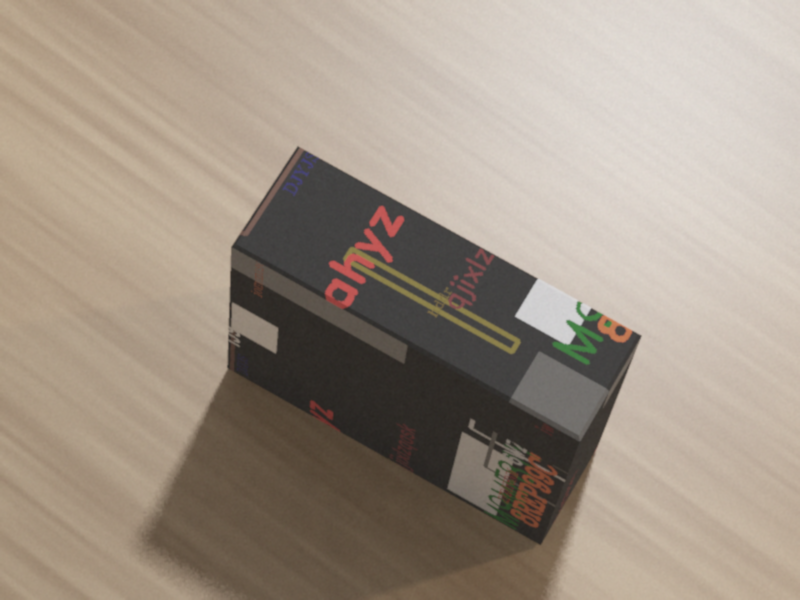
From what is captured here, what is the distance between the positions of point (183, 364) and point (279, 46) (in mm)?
85

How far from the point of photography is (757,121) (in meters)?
0.68

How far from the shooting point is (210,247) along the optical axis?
66.2 cm

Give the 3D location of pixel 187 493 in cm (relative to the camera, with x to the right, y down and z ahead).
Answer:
(-4.8, 4.3, 63.9)

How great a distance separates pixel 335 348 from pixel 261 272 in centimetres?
2.6

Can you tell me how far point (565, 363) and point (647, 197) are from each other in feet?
0.34

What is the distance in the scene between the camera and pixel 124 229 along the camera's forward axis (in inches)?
26.09

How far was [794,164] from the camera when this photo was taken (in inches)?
26.80

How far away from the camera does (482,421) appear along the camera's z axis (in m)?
0.59

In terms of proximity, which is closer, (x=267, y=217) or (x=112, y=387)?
(x=267, y=217)

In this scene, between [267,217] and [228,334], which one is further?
[228,334]

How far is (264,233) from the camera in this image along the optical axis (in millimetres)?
587

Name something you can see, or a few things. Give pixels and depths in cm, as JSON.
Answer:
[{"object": "box", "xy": [422, 344], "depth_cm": 58.0}]

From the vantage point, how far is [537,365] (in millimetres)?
580

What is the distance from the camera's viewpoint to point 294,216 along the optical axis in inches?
23.17

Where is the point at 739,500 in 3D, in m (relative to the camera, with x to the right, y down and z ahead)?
(0.077, 0.046, 0.648)

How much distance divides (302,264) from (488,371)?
0.04 metres
